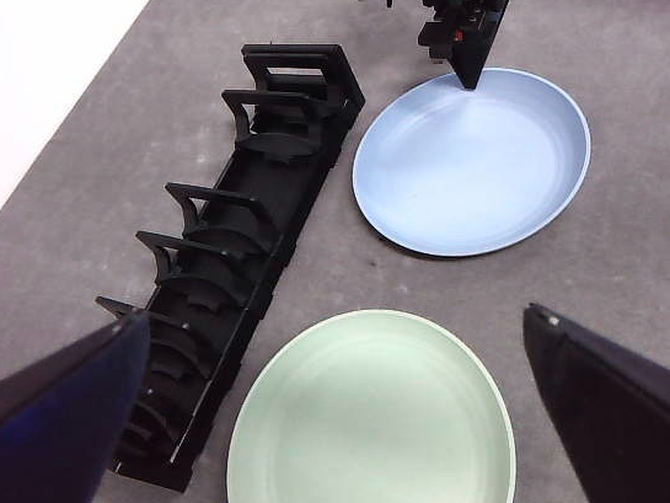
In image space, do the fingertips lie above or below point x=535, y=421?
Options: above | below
above

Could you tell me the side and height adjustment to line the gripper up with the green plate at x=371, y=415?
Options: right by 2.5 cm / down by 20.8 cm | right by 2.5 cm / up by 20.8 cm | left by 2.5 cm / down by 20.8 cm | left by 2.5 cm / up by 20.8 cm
right by 2.5 cm / down by 20.8 cm

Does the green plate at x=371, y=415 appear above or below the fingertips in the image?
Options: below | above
below

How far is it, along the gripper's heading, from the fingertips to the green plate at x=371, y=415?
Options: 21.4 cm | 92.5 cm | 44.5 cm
21.4 cm

